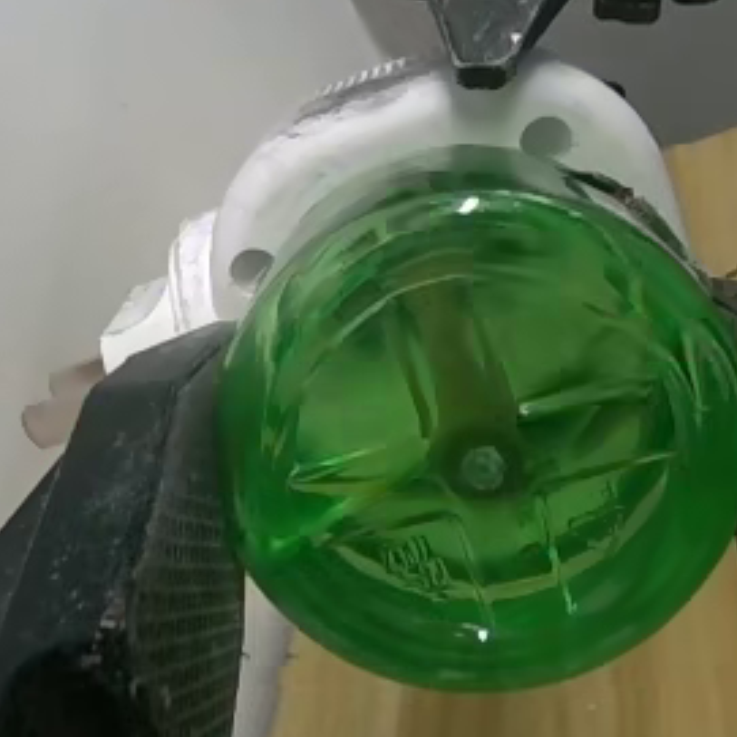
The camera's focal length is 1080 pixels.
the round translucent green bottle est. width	4.5 cm.
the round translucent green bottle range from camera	9.3 cm.
